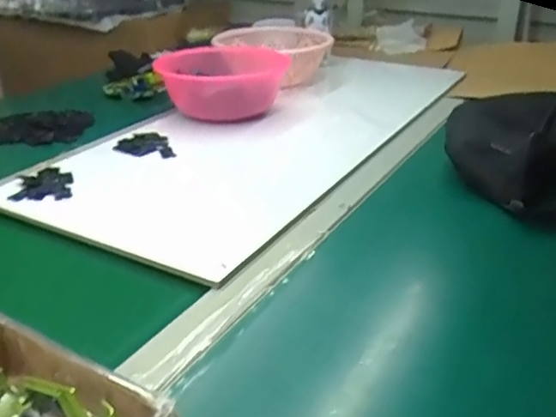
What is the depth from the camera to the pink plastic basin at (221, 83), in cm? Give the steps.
Edges: (152, 67), (290, 63)
Real span across the line of sight ≈ 20.8 cm
Span in the image = √((290 − 152)² + (67 − 63)²) = 138 px
Focal length ≈ 580 px
Depth = focal length × real span ÷ span in the image = 580 × 20.8 ÷ 138 = 87.4 cm
